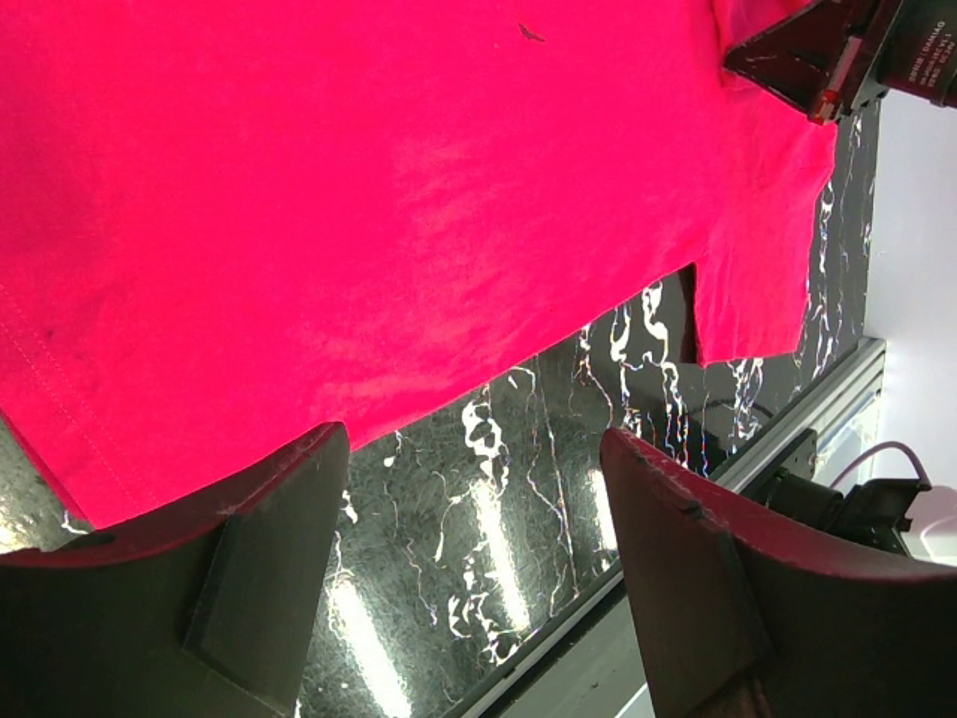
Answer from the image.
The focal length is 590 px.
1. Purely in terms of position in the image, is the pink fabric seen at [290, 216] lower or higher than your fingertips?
higher
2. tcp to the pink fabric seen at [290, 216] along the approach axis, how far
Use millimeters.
127
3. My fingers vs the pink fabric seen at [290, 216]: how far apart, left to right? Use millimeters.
left by 80
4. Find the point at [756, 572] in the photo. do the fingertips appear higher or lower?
higher
